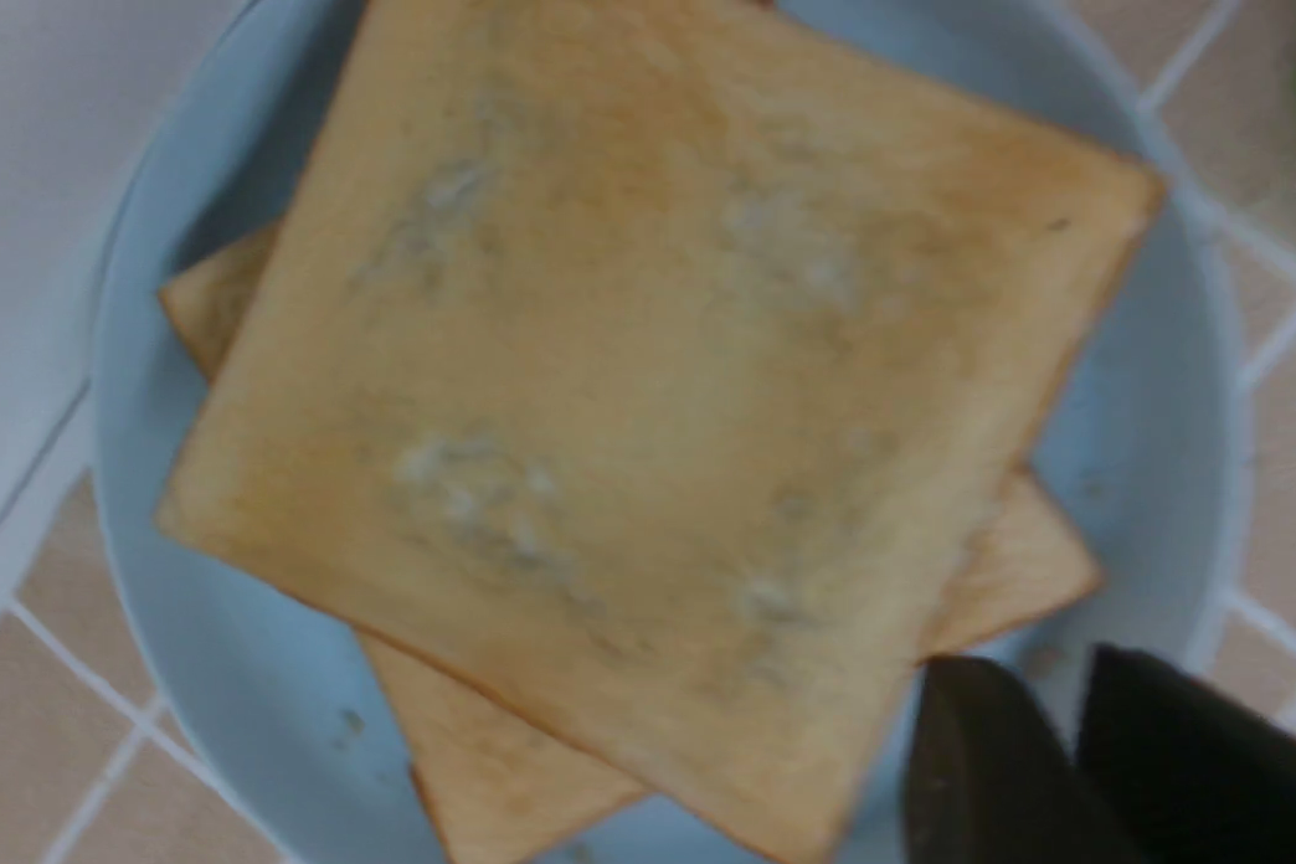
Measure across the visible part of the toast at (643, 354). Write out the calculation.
True size: about 11.3 cm
Edge pixels: (300, 182), (981, 525)
Size in the image = sqrt((981 - 300)^2 + (525 - 182)^2) = 763 px
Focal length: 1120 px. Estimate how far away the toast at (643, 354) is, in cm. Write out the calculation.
Depth = focal length * true size / size in the image = 1120 * 11.3 / 763 = 16.6 cm
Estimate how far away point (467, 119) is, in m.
0.17
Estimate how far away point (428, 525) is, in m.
0.17
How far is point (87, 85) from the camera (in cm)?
18.7
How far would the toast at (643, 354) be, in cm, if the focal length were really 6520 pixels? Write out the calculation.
Depth = focal length * true size / size in the image = 6520 * 11.3 / 763 = 96.6 cm
